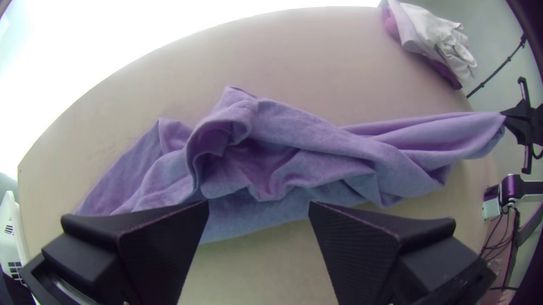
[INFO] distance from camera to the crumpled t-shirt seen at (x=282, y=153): 162 millimetres
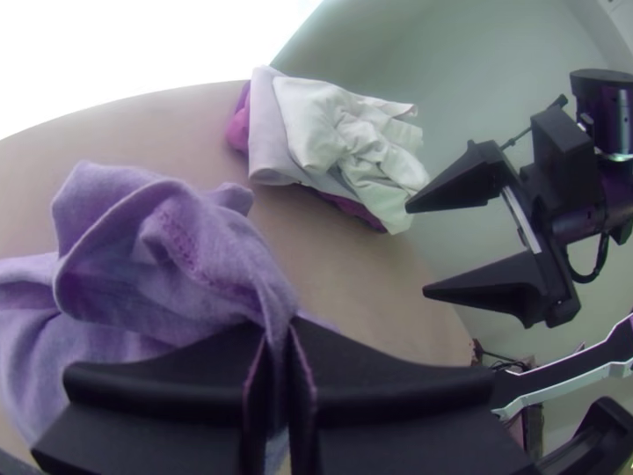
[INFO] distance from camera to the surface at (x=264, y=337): 79 millimetres
